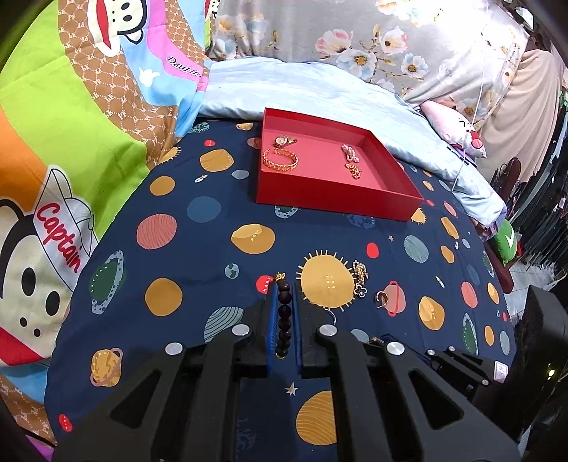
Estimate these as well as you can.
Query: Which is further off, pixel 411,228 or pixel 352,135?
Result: pixel 352,135
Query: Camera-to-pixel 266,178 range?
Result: about 24 centimeters
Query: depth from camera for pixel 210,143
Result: about 35 centimeters
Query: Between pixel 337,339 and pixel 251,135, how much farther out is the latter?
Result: about 31 centimeters
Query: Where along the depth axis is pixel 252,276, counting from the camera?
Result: about 20 centimeters
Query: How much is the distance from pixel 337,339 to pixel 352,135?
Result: about 47 centimeters
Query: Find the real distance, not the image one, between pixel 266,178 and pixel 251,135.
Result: about 19 centimeters
